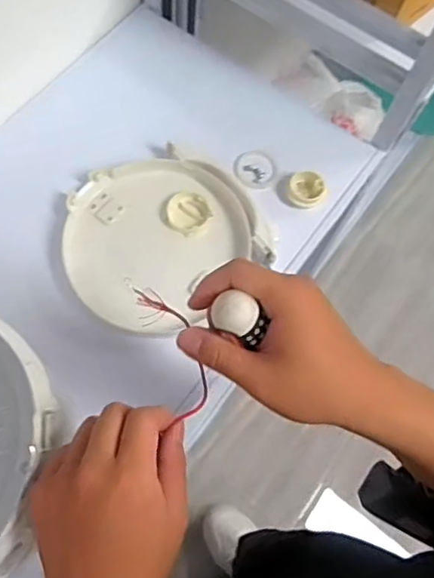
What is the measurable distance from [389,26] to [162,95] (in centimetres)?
30.5

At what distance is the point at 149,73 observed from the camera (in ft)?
2.56

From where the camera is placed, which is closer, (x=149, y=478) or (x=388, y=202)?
(x=149, y=478)

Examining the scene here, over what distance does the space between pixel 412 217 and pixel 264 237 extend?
1227 mm

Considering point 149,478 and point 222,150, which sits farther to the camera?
point 222,150

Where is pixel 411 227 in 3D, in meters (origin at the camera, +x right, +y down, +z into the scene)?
(0.575, -0.190, 1.747)

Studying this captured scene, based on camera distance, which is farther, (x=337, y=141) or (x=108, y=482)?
(x=337, y=141)

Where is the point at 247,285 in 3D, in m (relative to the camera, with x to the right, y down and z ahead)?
(0.019, -0.004, 0.370)

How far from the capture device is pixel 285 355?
361 mm

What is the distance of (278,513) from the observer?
1460 mm

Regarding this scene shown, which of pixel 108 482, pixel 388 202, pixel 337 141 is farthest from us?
pixel 388 202

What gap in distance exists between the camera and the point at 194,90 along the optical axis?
30.86 inches

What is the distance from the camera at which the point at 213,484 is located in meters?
1.45

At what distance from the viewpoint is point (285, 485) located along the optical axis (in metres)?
1.46

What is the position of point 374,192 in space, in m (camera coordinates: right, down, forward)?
(0.452, -0.285, 1.677)

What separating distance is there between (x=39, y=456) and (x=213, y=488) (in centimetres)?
111.7

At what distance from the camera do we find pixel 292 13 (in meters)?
0.70

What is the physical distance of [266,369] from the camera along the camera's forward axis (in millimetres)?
362

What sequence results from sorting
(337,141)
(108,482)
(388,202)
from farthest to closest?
(388,202) → (337,141) → (108,482)

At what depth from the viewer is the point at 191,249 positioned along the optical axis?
659 millimetres

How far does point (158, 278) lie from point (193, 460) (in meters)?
0.91

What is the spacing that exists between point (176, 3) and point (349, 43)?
0.30 metres

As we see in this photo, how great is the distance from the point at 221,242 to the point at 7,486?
1.174 ft
